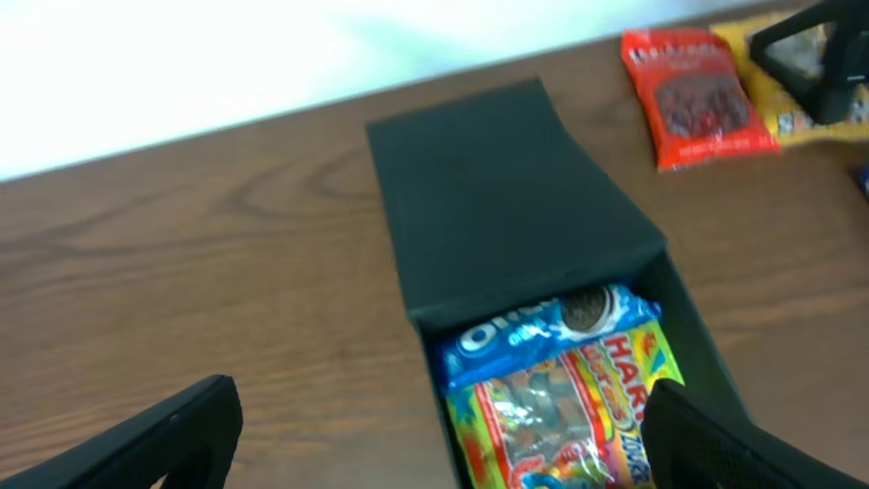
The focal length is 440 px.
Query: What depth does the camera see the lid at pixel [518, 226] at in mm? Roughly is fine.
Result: 370
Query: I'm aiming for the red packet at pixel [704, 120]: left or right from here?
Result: right
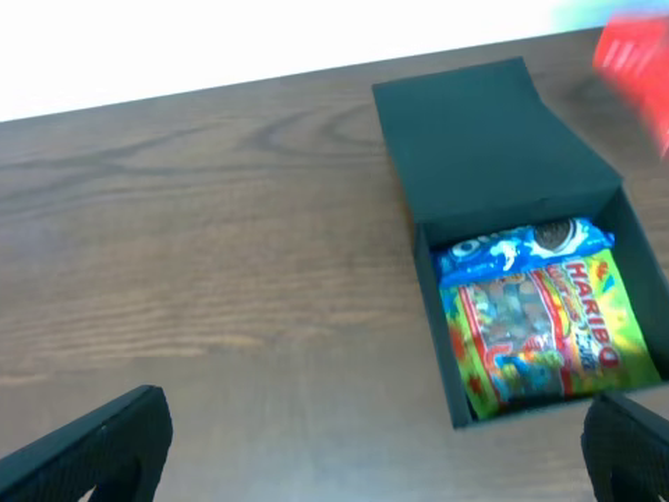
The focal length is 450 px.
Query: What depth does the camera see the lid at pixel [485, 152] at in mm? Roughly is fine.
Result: 498
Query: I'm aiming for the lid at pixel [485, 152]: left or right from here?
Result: right
